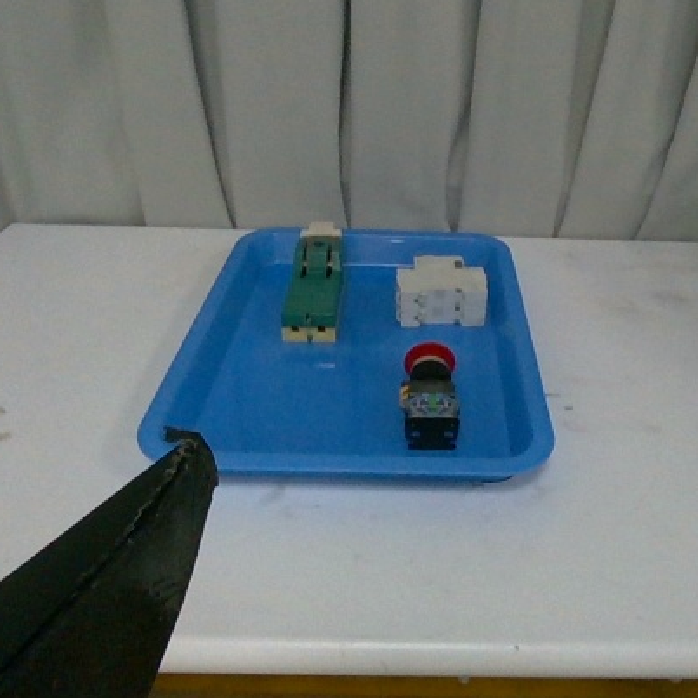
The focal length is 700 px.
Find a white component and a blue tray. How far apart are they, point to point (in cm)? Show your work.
White component: at (441, 294), depth ≈ 56.9 cm
Blue tray: at (257, 395), depth ≈ 50.4 cm
Gap in the image plane ≈ 15.5 cm
Depth gap = 56.9 − 50.4 = 6.5 cm
Straight-line distance = √(gap in the image plane² + depth gap²) = √(15.5² + 6.5²) = 16.8 cm
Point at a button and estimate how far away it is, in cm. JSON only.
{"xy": [431, 395], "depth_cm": 46.0}
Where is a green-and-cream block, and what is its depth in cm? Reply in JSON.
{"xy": [315, 301], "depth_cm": 55.9}
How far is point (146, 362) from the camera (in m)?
0.543
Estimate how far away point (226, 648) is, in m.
0.344
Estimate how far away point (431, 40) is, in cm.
62.7
